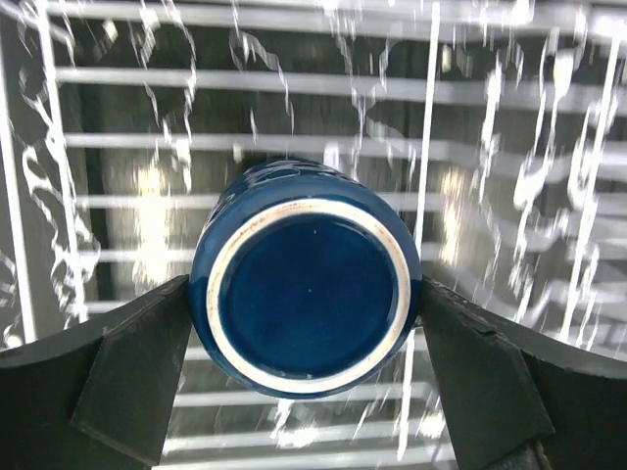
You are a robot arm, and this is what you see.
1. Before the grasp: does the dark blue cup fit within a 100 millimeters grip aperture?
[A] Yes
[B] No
A
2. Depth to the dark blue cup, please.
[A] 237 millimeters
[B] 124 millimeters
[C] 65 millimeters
B
